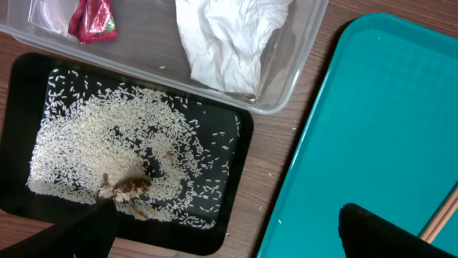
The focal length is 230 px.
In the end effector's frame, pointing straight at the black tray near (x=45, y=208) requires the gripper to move down.
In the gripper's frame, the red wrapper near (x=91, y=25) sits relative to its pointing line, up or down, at 6.3 centimetres up.
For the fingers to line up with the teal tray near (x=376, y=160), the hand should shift 19.7 centimetres right.
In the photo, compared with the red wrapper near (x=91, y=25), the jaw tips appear lower.
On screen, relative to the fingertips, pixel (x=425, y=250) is lower.
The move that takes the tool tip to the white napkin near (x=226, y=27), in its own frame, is 0.3 centimetres left, 6.1 centimetres up and 20.9 centimetres forward.
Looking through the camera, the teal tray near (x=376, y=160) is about 31.0 centimetres away.
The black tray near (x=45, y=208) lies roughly 32.8 centimetres from the fingertips.
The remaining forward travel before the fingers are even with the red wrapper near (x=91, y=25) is 21.4 centimetres.
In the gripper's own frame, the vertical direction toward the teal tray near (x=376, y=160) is down.
